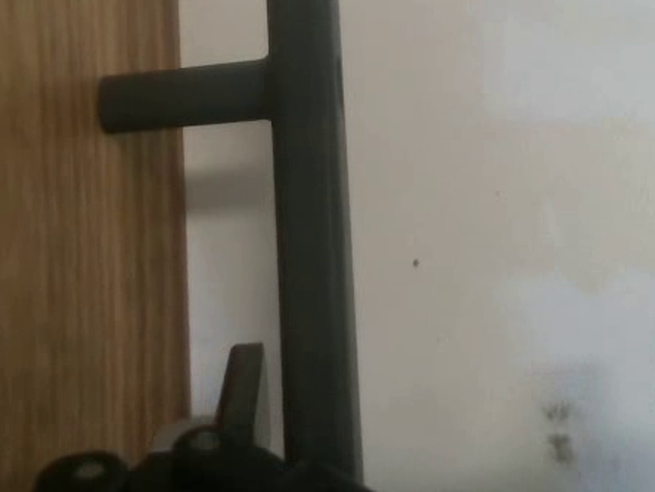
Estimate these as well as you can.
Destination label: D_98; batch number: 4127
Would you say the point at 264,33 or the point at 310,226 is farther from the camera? point at 264,33
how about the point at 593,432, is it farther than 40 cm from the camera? No.
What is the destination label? The destination label is D_98.
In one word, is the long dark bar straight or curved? Straight
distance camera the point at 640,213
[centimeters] 24.3
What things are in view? A dark bar handle, a wood-grain panel, a pale wall and dark gripper parts
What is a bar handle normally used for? It is gripped to pull or push something like a door or drawer.
